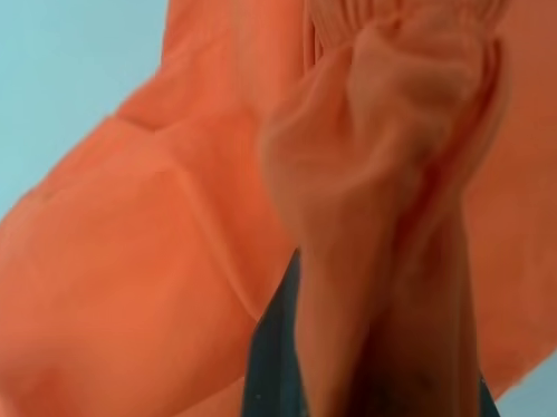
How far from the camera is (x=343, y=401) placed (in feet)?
0.227

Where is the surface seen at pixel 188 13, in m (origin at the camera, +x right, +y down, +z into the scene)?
(-0.030, -0.066, 0.151)

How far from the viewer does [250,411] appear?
0.070 m

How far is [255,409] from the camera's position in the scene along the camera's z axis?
0.227 feet

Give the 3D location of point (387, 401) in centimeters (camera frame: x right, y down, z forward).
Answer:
(1.8, 3.2, 7.0)

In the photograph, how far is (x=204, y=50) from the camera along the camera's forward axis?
14.4cm

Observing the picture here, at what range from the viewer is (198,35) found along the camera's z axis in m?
0.147

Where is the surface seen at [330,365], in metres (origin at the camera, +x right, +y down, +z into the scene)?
(0.009, 0.026, 0.070)

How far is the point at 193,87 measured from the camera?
141mm

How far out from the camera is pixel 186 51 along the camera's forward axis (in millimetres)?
148

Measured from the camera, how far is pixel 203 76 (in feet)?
0.464

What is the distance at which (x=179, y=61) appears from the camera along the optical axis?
14.8 cm
